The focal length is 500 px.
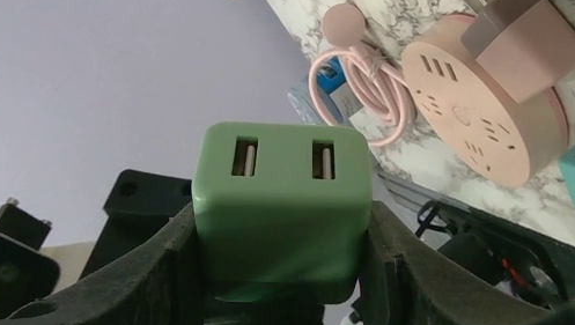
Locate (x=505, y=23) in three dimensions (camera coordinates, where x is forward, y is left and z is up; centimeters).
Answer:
(20.8, -9.3, 6.0)

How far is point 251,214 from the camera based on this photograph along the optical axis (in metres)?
0.111

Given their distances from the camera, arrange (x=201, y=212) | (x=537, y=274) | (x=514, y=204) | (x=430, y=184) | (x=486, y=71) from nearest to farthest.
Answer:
(x=201, y=212) < (x=486, y=71) < (x=514, y=204) < (x=537, y=274) < (x=430, y=184)

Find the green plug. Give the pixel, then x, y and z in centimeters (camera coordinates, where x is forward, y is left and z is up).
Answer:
[279, 207], at (10.9, 0.2, -1.0)

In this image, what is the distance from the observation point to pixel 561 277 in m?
0.403

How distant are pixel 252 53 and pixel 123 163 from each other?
0.793 ft

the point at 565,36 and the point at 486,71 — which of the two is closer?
the point at 565,36

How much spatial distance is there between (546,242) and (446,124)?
0.482 ft

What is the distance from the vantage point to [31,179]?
70.8cm

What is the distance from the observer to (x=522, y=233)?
0.418 meters

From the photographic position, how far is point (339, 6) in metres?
0.410

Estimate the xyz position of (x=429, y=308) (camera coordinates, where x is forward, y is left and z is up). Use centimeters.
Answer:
(7.1, -2.0, -2.1)

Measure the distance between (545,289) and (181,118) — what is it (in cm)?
50.9

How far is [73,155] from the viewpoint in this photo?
28.01 inches

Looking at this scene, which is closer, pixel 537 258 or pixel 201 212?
pixel 201 212

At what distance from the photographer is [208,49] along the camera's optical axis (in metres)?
0.716

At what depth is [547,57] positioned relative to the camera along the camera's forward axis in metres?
0.205

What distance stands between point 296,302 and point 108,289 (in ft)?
0.196
